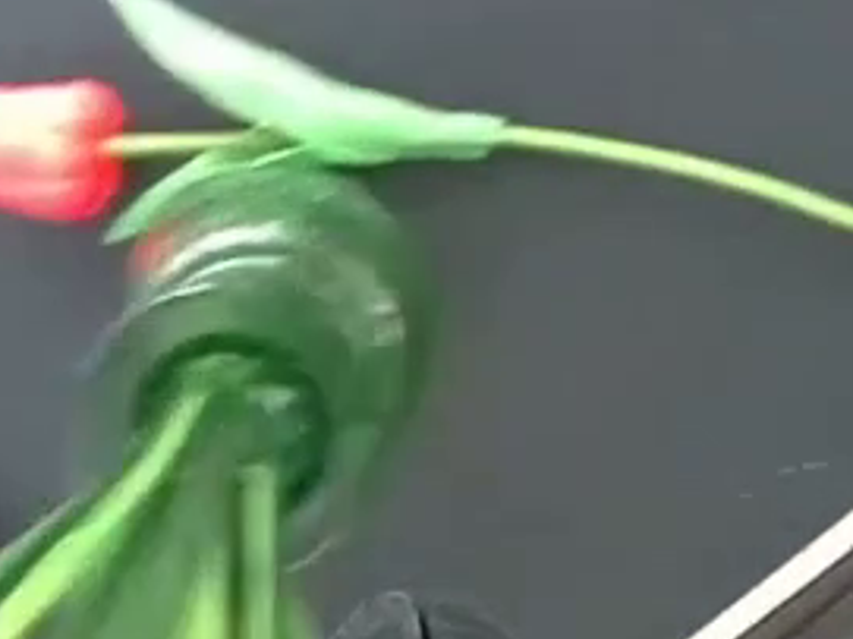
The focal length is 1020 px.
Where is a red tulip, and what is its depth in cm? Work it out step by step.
Position in the image: (20, 133)
Edge pixels: (26, 86), (26, 215)
Size in the image = 215 - 86 = 129 px
Real size ≈ 3.1 cm
Distance from the camera = focal length · real size / size in the image = 1020 · 3.1 / 129 = 24.5 cm
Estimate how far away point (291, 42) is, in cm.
25.6
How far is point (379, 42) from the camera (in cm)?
25.6
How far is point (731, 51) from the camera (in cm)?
25.4
